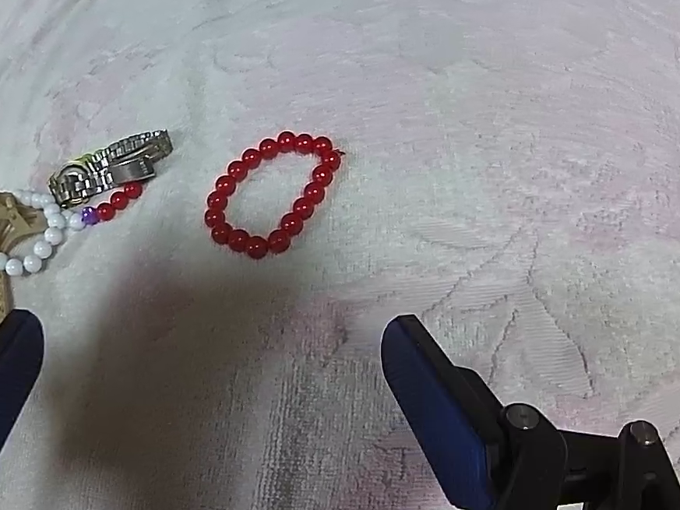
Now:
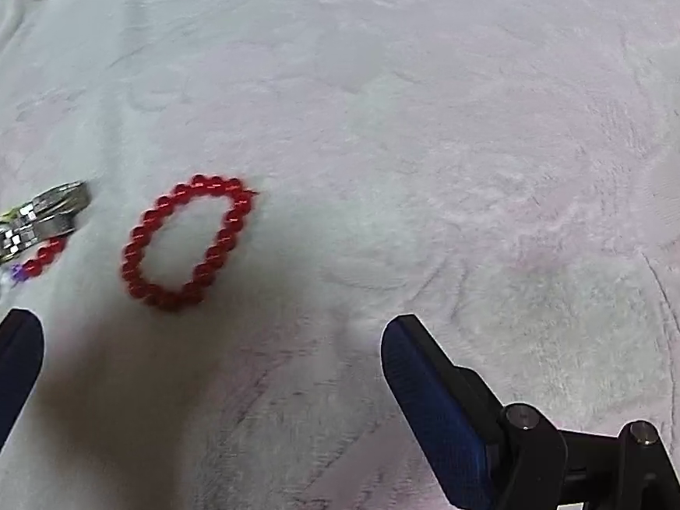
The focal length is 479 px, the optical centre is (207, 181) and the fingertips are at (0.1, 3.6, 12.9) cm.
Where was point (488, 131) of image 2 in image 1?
[557, 120]
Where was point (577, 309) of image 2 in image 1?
[637, 283]
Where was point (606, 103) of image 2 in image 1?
[660, 107]
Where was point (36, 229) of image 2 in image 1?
[112, 173]
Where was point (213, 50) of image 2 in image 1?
[298, 22]
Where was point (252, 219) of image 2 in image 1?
[339, 177]
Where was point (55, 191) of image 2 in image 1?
[134, 138]
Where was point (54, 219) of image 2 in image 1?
[132, 164]
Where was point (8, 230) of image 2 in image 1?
[80, 173]
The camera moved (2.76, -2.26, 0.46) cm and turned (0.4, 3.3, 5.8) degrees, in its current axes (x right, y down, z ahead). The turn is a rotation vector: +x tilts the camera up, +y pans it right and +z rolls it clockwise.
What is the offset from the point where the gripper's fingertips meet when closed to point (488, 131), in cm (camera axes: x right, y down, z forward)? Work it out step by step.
Same point in image 1: (557, 120)
Lens distortion: too large to triangulate
Depth by eye ≈ 19.2 cm
Right of the camera ≈ 12.9 cm
Down from the camera ≈ -2.3 cm
Offset = (right, down, depth) - fingertips = (12.9, -2.3, 19.2) - (0.1, 3.6, 12.9) = (12.8, -5.9, 6.3) cm
If I closed now, would that point be between the fingertips? no
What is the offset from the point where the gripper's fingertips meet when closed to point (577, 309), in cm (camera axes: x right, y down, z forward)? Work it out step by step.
Same point in image 1: (637, 283)
Lens distortion: too large to triangulate
Depth by eye ≈ 12.9 cm
Right of the camera ≈ 13.3 cm
Down from the camera ≈ 4.6 cm
Offset = (right, down, depth) - fingertips = (13.3, 4.6, 12.9) - (0.1, 3.6, 12.9) = (13.2, 1.0, 0.0) cm
If I closed now, would that point be between the fingertips? no
